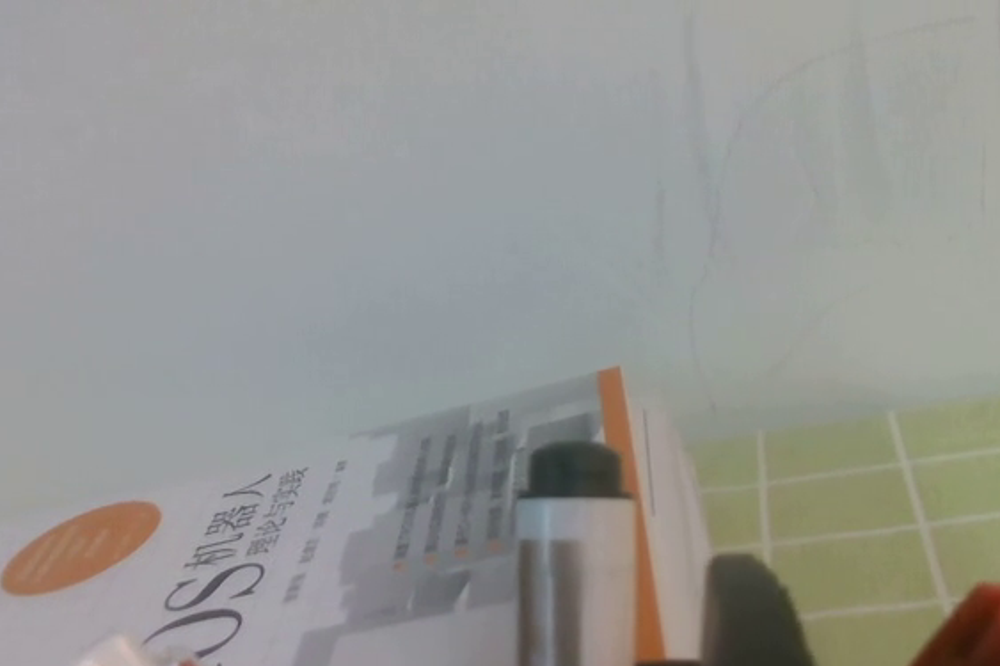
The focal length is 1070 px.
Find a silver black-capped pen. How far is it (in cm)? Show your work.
Position in the image: (574, 602)
Opposite edges: (515, 647), (634, 647)
Apparent span = 634 − 515 = 119 px
Physical span ≈ 1.7 cm
Depth = focal length × physical span / apparent span = 1070 × 1.7 / 119 = 15.3 cm
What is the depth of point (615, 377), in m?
0.347
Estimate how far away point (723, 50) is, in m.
0.376
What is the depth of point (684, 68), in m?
0.381
